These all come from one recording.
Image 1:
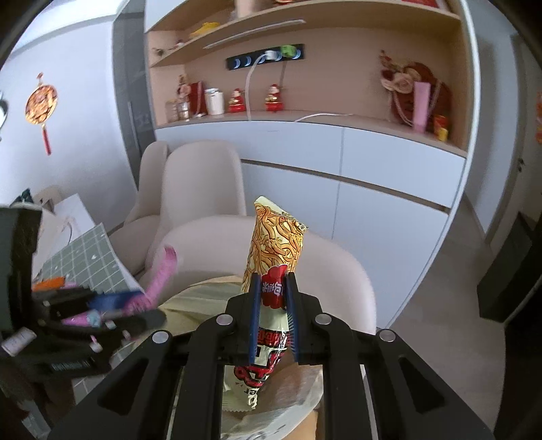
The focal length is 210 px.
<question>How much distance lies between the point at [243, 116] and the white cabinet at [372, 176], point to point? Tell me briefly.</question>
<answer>55.8 cm</answer>
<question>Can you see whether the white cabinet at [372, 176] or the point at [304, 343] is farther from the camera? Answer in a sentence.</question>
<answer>The white cabinet at [372, 176] lies farther out.</answer>
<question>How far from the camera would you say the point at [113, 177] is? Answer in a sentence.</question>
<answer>The camera is 166.7 cm from the point at [113, 177].</answer>
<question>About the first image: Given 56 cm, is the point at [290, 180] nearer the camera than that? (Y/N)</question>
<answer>N.</answer>
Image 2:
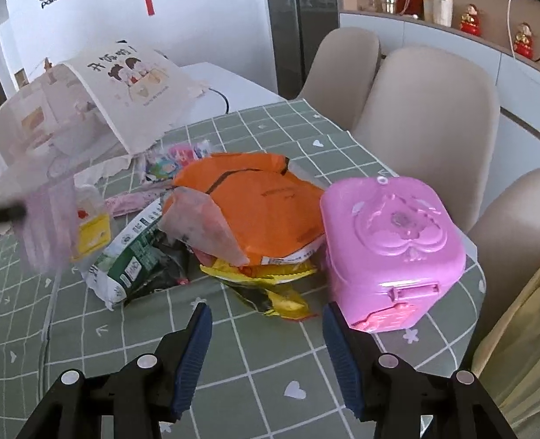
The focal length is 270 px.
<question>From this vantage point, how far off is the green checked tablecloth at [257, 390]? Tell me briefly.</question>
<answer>Estimated at 16.2 cm.</answer>
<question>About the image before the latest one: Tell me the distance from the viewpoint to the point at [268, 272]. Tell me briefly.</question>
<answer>About 11.8 cm from the camera.</answer>
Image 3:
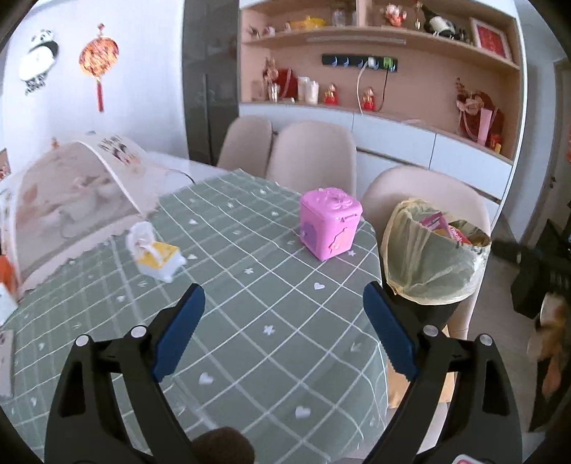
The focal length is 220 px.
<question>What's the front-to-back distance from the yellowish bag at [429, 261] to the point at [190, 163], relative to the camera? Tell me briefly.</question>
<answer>44.6 cm farther.</answer>
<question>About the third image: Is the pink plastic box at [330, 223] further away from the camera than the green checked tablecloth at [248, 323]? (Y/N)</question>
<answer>Y.</answer>
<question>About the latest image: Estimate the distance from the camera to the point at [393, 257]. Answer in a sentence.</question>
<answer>The camera is 38.0 cm from the point at [393, 257].</answer>
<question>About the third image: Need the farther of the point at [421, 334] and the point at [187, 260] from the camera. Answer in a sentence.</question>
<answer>It's the point at [187, 260].</answer>
